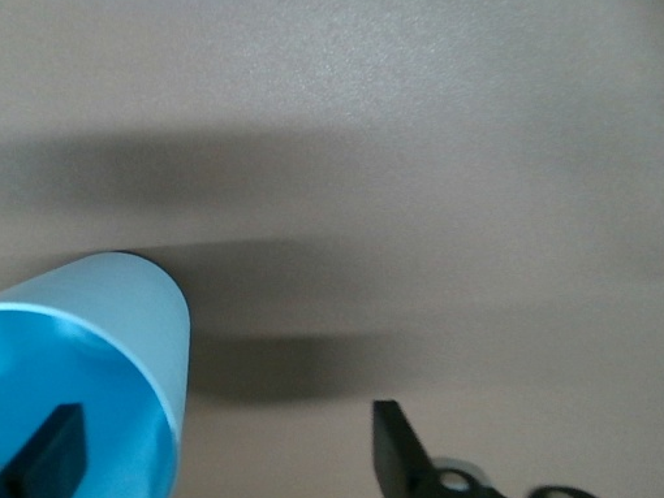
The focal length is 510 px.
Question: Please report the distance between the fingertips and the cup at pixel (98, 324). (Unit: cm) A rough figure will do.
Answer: 6 centimetres.

